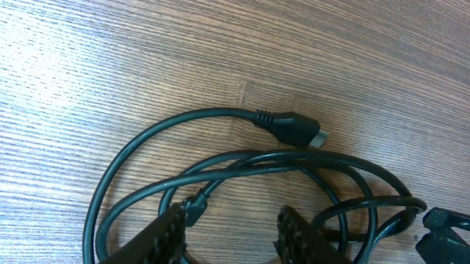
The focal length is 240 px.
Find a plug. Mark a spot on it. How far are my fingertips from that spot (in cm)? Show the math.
Where the fingertips would meet: pixel (233, 217), depth ≈ 9.5 cm
Plug: pixel (294, 128), depth ≈ 15.4 cm
Forward = object depth - fingertip depth = 15.4 - 9.5 = 5.9 cm
Right of the fingertips ≈ 3.9 cm
Down from the fingertips ≈ -3.6 cm
Straight-line distance = √(forward² + right² + down²) = √(5.9² + 3.9² + (-3.6)²) = 7.9 cm
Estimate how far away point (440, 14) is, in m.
0.197
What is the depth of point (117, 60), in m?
0.139
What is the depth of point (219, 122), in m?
0.157
